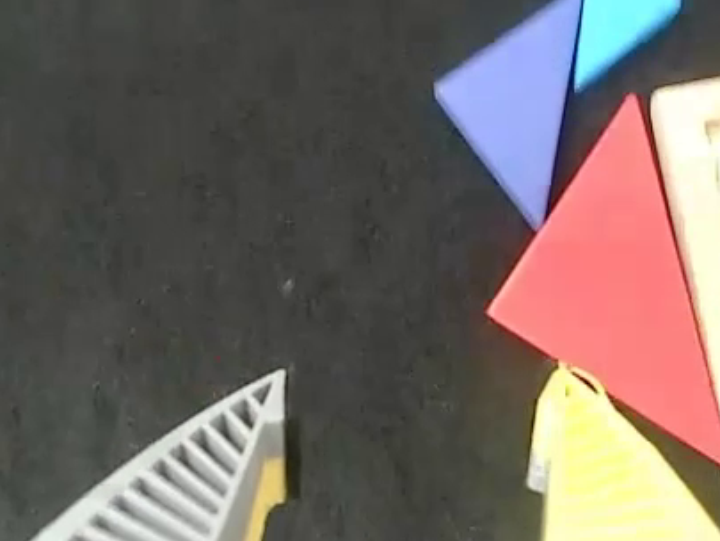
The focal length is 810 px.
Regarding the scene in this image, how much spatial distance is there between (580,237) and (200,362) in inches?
4.20

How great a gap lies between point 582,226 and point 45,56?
15.9cm

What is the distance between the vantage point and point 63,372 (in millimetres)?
226

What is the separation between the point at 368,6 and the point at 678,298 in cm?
11.2

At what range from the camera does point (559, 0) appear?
0.217 m

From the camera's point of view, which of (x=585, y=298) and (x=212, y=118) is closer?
(x=585, y=298)

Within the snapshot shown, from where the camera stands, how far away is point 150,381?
0.733ft

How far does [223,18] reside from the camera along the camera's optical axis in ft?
0.747

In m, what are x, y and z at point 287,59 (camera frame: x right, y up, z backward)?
(-0.020, 0.059, -0.225)

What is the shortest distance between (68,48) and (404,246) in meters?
0.113

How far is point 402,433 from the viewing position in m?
0.215

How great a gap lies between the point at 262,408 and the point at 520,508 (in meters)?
0.120

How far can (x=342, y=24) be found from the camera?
0.224 meters

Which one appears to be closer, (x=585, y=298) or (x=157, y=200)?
(x=585, y=298)

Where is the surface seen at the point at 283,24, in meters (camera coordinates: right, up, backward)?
(-0.021, 0.069, -0.226)

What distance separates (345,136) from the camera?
0.727ft

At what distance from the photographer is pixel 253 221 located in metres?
0.223

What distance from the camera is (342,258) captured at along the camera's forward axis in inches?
8.65

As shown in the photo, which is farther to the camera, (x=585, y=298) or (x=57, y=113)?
(x=57, y=113)

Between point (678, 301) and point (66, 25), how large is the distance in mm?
184

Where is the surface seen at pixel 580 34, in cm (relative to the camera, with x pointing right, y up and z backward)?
(5.8, 6.2, -21.4)
